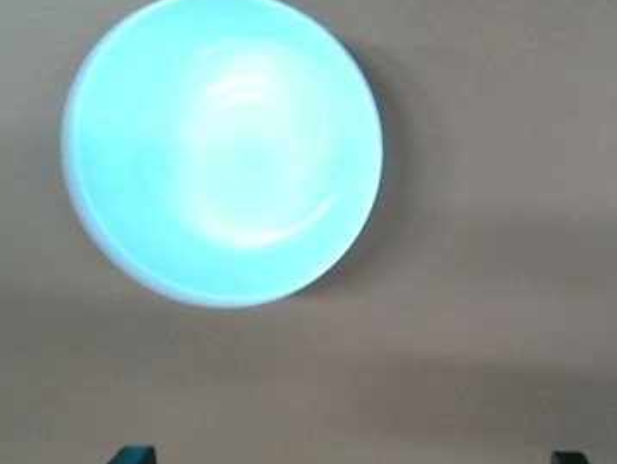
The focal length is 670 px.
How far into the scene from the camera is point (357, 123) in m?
0.269

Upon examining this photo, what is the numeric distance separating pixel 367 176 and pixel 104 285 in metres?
0.137

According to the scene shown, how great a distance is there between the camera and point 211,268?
11.54 inches

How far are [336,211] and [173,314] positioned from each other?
0.308 ft

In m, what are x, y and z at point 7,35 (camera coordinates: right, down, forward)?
(-0.131, -0.087, 0.313)

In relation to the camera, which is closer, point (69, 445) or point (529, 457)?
point (529, 457)

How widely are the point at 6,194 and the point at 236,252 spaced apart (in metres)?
0.110

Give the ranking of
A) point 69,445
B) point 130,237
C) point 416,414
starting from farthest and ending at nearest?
point 69,445 → point 416,414 → point 130,237

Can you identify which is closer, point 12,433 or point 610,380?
point 610,380

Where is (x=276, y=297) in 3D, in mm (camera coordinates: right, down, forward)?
(-12, 26, 270)

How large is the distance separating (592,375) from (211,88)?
8.45 inches

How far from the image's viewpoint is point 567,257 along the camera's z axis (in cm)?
28.9

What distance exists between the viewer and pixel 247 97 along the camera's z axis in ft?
0.974

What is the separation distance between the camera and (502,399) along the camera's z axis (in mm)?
301

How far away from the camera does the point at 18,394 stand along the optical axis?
336 mm

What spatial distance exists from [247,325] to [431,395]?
91mm

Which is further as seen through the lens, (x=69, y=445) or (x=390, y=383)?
(x=69, y=445)

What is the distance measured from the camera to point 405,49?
0.288 metres

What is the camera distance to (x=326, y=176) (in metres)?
0.294

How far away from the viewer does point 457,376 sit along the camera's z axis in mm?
303

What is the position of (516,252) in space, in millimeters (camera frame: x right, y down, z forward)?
(94, 9, 292)

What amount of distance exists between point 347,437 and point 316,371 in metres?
0.035

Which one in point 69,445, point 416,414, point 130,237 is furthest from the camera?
point 69,445
